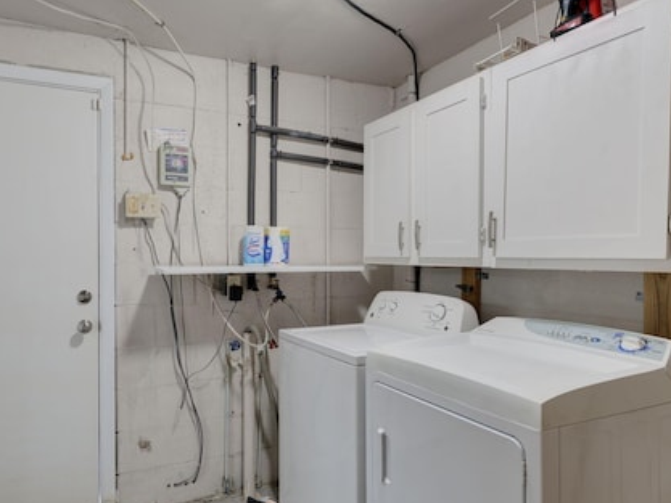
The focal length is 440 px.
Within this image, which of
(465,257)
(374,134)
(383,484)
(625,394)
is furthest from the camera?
(374,134)

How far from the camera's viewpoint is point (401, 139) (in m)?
2.29

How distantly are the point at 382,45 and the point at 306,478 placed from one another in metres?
2.21

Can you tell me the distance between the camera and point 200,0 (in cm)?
189

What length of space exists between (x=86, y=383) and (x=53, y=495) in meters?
0.55

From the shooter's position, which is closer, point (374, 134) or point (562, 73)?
point (562, 73)

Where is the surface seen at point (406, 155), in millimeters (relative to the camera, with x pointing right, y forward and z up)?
(329, 2262, 470)

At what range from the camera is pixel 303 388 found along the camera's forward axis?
2080 mm

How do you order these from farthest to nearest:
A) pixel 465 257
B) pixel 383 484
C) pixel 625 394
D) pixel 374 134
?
pixel 374 134 > pixel 465 257 > pixel 383 484 > pixel 625 394

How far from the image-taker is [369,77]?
2845 millimetres

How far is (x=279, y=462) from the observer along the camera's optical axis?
2.44 m

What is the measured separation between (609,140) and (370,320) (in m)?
1.42

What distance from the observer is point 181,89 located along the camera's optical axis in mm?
2328

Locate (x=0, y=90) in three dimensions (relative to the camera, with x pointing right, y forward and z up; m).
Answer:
(-1.55, 1.88, 0.74)

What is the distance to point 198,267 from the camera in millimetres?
2142

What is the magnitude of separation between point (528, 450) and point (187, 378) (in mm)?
1762

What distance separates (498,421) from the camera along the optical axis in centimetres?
118

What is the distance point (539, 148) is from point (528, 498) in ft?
3.64

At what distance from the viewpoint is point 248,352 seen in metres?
2.43

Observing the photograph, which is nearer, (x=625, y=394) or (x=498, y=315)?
(x=625, y=394)

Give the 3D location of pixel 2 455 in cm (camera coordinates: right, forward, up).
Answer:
(-155, 184, -95)

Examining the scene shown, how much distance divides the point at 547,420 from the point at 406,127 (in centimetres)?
154

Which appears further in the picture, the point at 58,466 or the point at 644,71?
the point at 58,466
